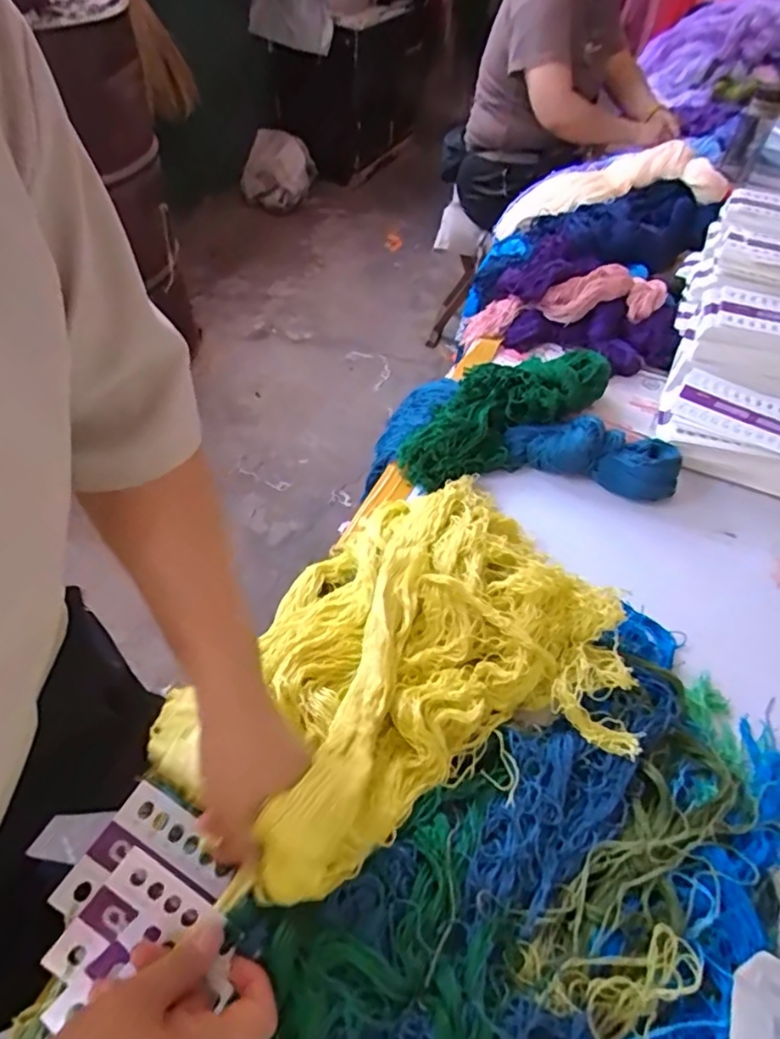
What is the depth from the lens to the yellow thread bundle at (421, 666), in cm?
52.8
